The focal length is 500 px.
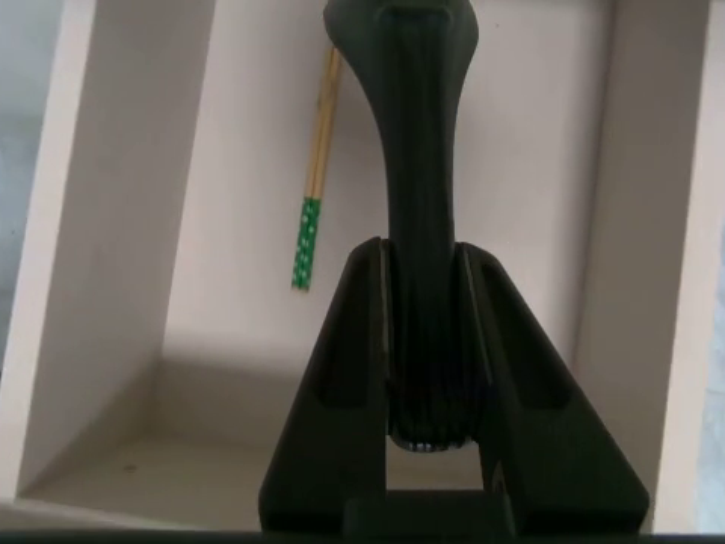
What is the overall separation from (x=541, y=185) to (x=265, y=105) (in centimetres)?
23.7

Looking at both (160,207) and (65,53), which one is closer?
(65,53)

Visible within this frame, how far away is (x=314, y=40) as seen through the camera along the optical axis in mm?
416

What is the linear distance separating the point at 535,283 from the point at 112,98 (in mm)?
326

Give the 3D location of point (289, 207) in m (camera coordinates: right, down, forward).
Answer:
(-0.060, -0.053, 0.411)

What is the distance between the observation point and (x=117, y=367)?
34.6 cm

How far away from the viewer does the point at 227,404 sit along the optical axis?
0.401 meters

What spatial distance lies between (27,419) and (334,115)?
293 mm

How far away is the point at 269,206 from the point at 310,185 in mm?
38

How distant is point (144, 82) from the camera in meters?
0.333

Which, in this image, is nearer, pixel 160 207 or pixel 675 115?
pixel 675 115

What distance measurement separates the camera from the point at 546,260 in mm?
397

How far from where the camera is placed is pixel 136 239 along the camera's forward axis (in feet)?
1.149

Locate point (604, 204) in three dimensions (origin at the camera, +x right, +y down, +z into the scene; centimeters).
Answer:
(18.7, -5.2, 37.2)

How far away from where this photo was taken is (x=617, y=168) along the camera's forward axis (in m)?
0.359

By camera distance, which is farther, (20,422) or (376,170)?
(376,170)

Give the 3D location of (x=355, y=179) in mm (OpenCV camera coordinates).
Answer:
(-5, -76, 407)

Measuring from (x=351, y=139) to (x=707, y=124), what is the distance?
24.8 cm

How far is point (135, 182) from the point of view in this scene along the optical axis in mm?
339

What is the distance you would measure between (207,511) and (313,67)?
33.8cm

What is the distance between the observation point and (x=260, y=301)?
40.9cm
